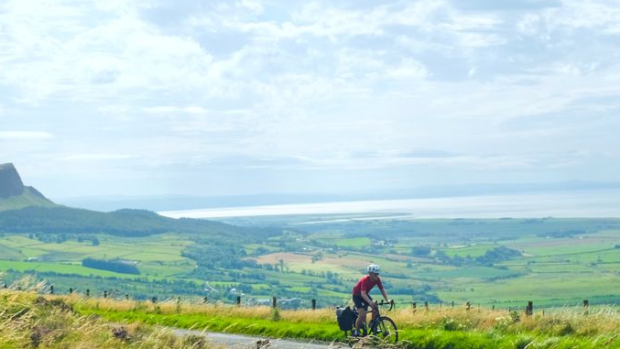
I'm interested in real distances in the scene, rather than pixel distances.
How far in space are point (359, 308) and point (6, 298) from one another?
9.38 meters

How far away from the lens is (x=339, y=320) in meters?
24.1

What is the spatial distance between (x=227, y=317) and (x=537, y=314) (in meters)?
13.4

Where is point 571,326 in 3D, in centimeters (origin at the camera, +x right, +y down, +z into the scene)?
(729, 425, 2396)

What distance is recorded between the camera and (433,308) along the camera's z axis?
1356 inches

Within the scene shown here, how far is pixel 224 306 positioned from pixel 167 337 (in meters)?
20.6

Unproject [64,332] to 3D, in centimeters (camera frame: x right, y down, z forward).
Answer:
(-507, 328, 1775)

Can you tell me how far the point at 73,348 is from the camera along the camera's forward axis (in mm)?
15206

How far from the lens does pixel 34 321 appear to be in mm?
18936

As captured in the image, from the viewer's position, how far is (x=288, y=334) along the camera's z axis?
95.3ft

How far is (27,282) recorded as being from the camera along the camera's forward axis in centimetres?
2435

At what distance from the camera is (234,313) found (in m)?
36.3

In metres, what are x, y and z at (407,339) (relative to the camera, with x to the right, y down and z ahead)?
(2.76, 4.64, 24.14)

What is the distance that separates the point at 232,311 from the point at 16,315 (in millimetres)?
18457

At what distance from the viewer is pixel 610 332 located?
2224 cm

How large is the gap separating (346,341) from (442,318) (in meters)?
14.2

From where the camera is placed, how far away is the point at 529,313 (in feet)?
87.9
